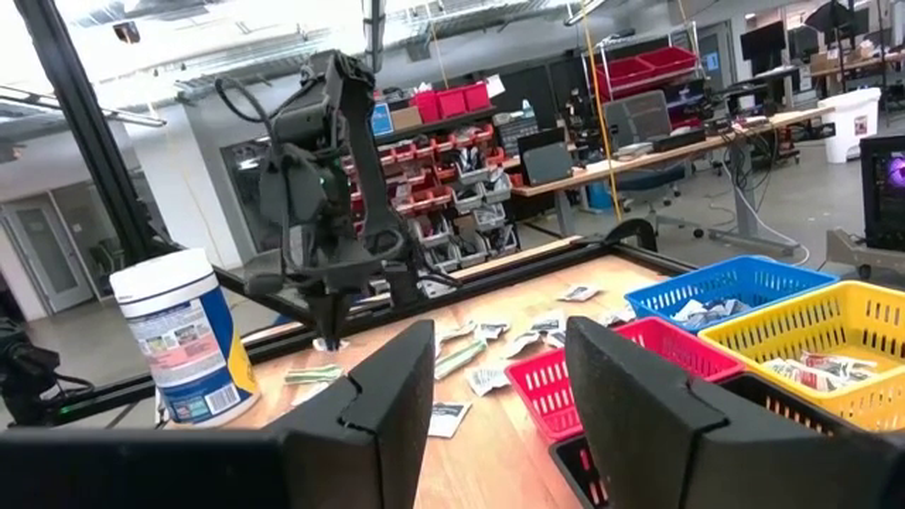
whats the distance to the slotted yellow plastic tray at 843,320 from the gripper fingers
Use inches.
Approx. 16.9 in
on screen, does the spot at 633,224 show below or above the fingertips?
Above
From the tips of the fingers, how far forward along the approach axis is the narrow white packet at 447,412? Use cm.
Approx. 27.8 cm
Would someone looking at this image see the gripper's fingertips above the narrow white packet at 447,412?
Yes
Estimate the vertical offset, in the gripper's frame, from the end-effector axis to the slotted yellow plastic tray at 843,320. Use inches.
Down 5.2 in
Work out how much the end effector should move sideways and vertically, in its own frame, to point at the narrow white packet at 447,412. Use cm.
Left 1.8 cm and down 25.0 cm
